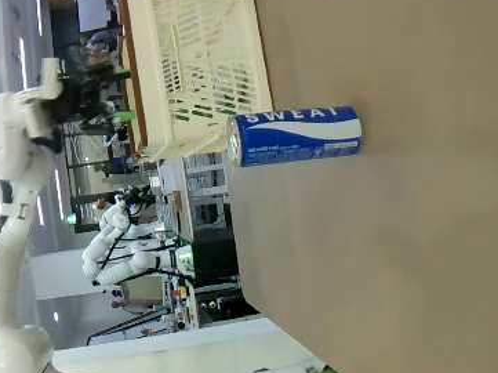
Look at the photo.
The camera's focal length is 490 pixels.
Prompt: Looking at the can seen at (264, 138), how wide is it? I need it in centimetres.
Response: around 4.9 cm

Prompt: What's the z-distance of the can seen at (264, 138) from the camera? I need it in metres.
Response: around 0.457 m

